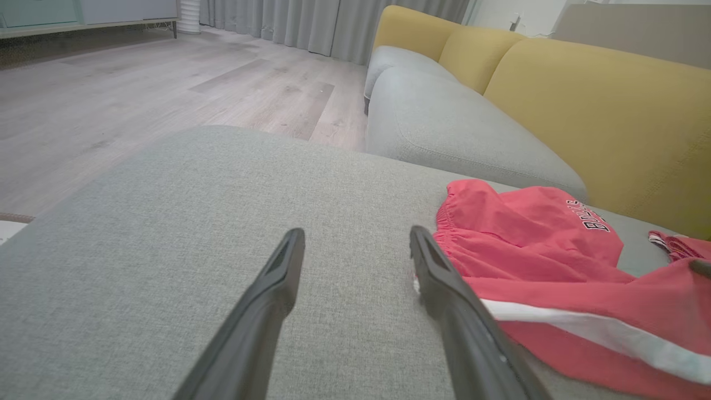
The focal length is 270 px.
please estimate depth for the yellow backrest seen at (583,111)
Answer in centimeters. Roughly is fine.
About 84 centimeters
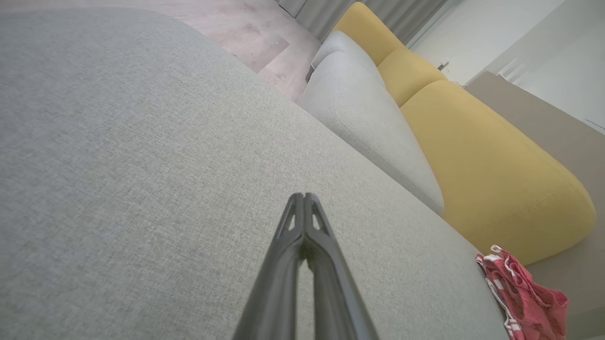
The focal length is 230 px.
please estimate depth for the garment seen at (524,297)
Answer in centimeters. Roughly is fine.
About 37 centimeters
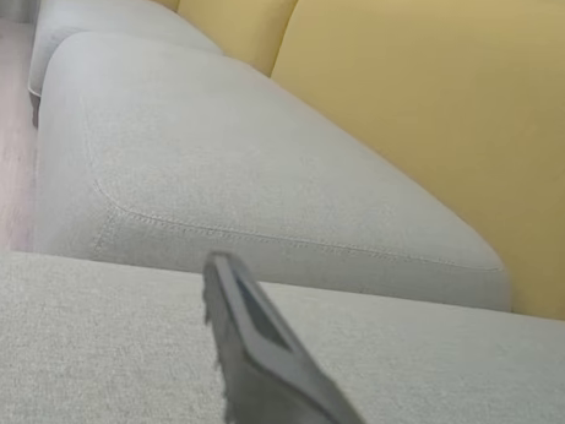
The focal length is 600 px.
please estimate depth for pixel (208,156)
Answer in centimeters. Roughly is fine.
About 79 centimeters
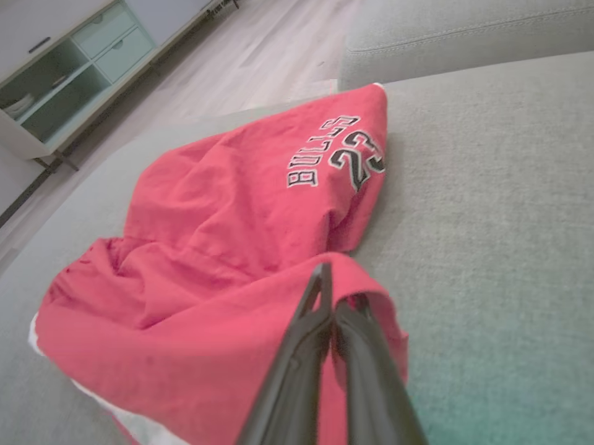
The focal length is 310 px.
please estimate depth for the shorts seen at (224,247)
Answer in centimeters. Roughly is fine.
About 18 centimeters
